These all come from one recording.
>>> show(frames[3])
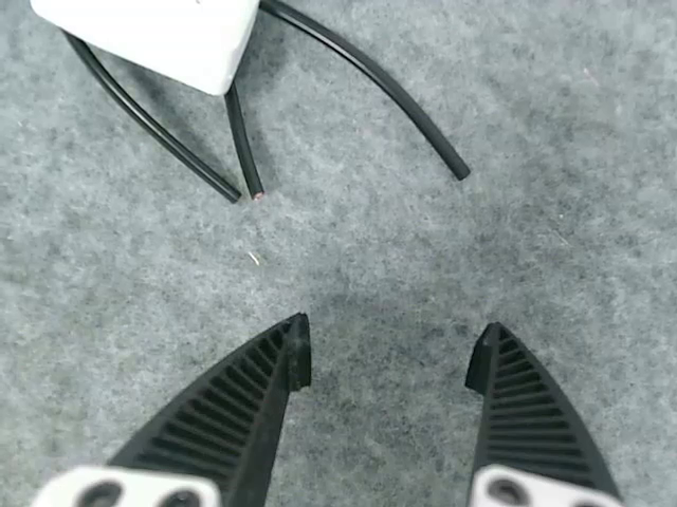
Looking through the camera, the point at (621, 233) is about 14.3 cm away.
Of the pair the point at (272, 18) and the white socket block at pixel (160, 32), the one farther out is the point at (272, 18).
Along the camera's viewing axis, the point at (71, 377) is 12.7 cm out.
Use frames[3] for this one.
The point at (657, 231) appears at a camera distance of 14.4 cm.
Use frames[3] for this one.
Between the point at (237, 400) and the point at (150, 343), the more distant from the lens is the point at (150, 343).
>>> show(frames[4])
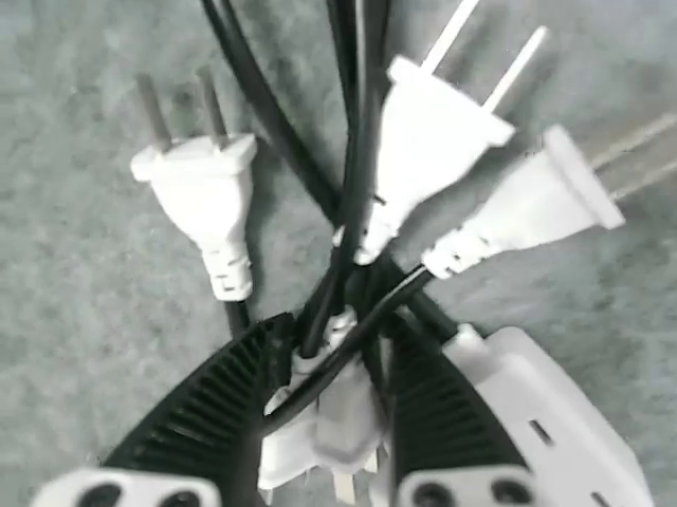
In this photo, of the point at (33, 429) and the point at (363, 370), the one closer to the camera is the point at (363, 370).
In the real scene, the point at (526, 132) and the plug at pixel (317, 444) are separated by 9.9 cm, point to point.
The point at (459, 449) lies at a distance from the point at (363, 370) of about 4.8 cm.
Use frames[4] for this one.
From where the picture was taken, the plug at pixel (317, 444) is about 13.6 cm away.
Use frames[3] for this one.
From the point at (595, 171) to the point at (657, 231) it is 2.6 cm.
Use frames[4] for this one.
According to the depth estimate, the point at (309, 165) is 10.6 cm from the camera.
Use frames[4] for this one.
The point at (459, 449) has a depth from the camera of 8.5 cm.
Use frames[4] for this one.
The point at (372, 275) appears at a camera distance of 12.1 cm.
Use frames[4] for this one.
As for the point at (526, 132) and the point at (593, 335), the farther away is the point at (593, 335).
